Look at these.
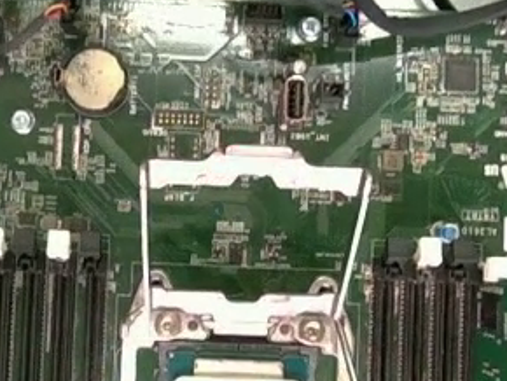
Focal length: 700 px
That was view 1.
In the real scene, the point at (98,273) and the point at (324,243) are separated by 7.5 cm, point to point.
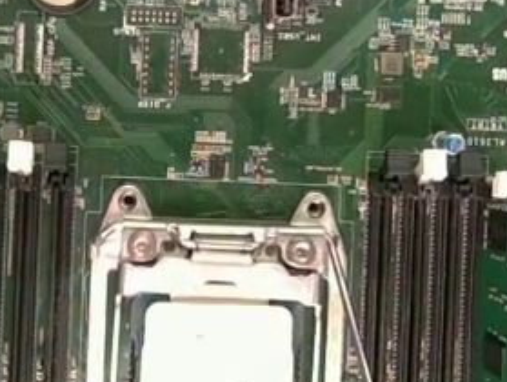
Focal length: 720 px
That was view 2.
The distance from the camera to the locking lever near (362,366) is 22.0 cm.
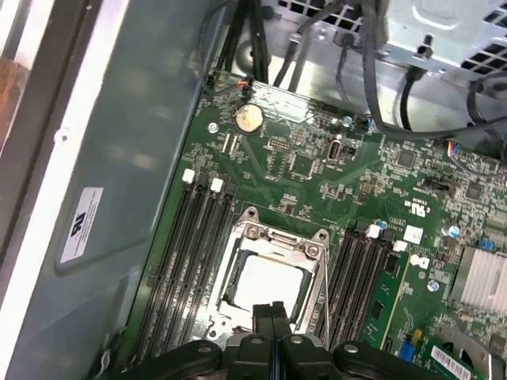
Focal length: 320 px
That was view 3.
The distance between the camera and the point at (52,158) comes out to 8.4 cm.
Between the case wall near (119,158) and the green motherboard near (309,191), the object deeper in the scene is the green motherboard.
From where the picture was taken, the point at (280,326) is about 12.7 cm away.
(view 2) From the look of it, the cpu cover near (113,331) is 21.1 cm from the camera.
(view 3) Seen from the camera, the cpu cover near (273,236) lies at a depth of 22.8 cm.
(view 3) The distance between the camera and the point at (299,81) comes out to 25.1 cm.
